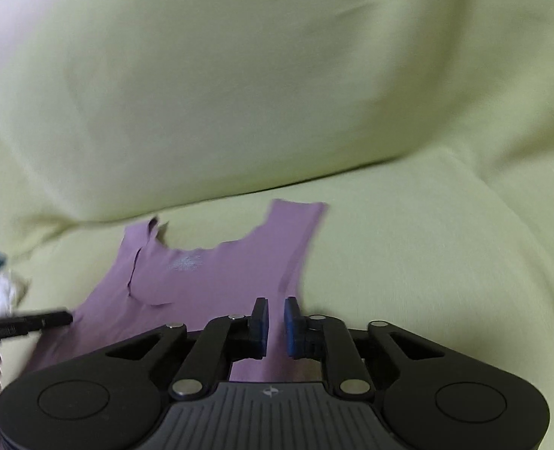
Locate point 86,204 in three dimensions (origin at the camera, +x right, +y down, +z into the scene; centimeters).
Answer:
(-35.8, -4.5, 44.1)

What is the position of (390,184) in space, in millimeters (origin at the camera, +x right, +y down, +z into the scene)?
(98, -36, 230)

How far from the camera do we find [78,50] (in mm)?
243

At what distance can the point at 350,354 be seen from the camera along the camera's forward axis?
0.071 metres

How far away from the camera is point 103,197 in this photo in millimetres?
419

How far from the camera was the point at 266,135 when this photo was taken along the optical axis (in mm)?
313

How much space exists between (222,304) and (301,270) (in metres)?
0.060

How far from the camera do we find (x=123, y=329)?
0.198 meters

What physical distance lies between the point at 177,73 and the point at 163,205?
0.670 feet

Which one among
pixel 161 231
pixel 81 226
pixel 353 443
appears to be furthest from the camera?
pixel 81 226

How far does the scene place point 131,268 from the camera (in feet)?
0.850

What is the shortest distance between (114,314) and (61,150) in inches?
13.28

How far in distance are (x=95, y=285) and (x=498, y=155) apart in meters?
0.473

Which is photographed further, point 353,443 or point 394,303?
point 394,303

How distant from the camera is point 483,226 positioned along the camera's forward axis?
0.525 feet

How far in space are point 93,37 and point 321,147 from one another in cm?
32.2

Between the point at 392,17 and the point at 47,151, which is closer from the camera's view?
the point at 392,17

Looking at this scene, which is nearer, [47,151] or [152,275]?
[152,275]

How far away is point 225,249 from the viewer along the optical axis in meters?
0.231

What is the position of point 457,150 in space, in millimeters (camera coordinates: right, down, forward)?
(181, -79, 235)

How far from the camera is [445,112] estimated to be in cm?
25.9

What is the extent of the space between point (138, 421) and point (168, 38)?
1.073 ft

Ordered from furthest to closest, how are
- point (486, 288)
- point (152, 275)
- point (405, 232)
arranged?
1. point (152, 275)
2. point (405, 232)
3. point (486, 288)
